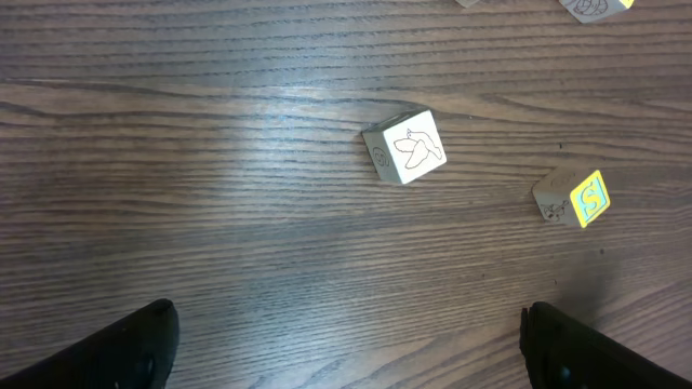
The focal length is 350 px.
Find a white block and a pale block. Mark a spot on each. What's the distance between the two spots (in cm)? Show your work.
White block: at (402, 141), depth ≈ 17.9 cm
Pale block: at (570, 192), depth ≈ 22.3 cm
Difference across the image ≈ 11.7 cm
Depth difference = 22.3 - 17.9 = 4.4 cm
Distance = √(difference across the image² + depth difference²) = √(11.7² + 4.4²) = 12.5 cm
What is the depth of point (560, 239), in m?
0.269
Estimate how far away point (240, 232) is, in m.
0.189
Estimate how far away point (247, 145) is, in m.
0.184
